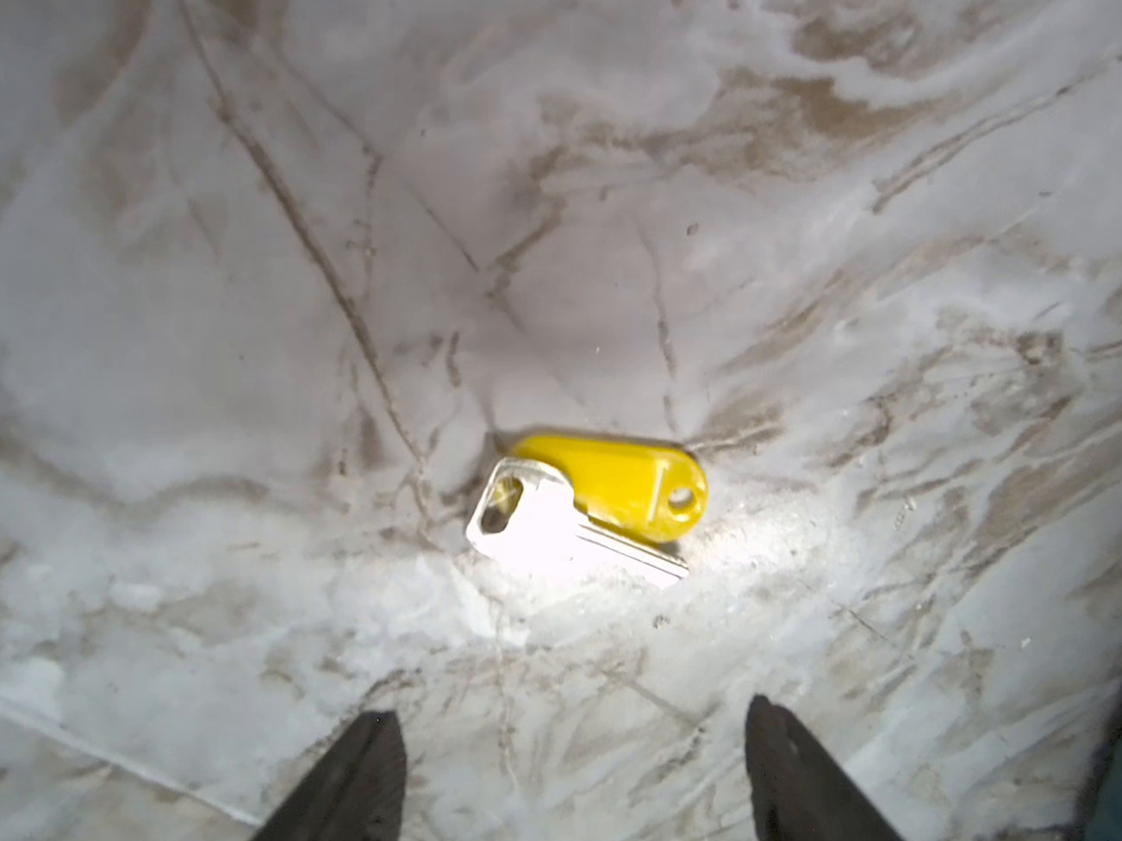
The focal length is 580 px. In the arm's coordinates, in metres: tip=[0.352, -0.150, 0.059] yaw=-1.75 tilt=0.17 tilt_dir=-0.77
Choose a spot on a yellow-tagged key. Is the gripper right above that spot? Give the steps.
Yellow-tagged key: pixel (609, 489)
Spot straight below the gripper: (559, 566)
Error right in the picture ≈ 0.012 m
Error up in the picture ≈ 0.020 m
Picture right, in the arm's axes = (cos(yaw), sin(yaw)) = (cos(-1.75), sin(-1.75)) = (-0.178, -0.984)
Picture up, in the arm's axes = (-sin(yaw), cos(yaw)) = (0.984, -0.178)
Move = error right · picture right + error up · picture up = 0.012 · (-0.178, -0.984) + 0.020 · (0.984, -0.178) = (0.018, -0.015) m
Goal = tip + move = (0.352, -0.150) + (0.018, -0.015) = (0.370, -0.165) m
Distance to move = √(0.018² + (-0.015)²) = 0.023 m
Lined up (within 0.02 m)? 0.023 ≥ 0.02, so no
